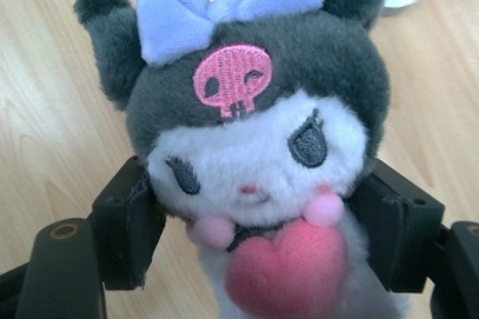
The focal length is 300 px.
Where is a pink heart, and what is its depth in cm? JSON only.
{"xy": [286, 272], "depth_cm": 7.0}
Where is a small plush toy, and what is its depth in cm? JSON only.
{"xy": [243, 76], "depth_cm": 6.6}
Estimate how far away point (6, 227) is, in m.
0.245
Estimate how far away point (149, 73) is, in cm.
7.1
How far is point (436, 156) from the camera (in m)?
0.242
